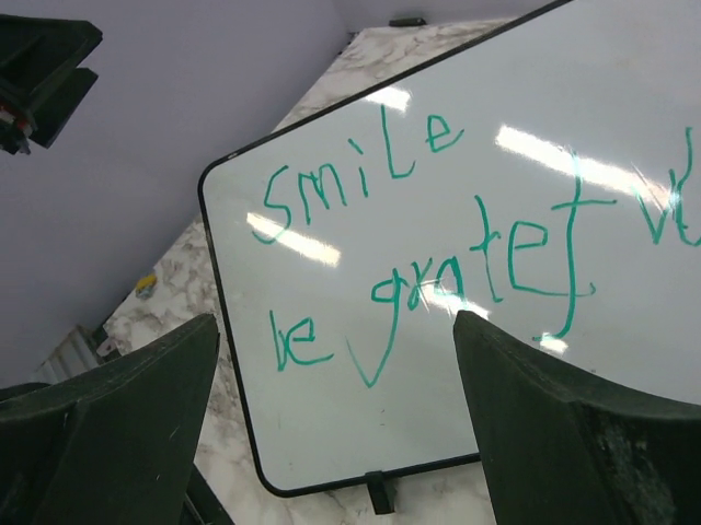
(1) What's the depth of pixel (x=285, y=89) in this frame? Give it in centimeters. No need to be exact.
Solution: 81
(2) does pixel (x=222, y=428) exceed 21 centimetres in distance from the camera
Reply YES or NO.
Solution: YES
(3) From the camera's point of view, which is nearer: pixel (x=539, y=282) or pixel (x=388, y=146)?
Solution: pixel (x=539, y=282)
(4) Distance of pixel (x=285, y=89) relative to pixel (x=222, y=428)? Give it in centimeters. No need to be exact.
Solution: 62
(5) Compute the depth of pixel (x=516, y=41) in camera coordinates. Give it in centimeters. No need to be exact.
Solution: 32
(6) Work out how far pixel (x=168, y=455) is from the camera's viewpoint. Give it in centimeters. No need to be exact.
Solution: 11
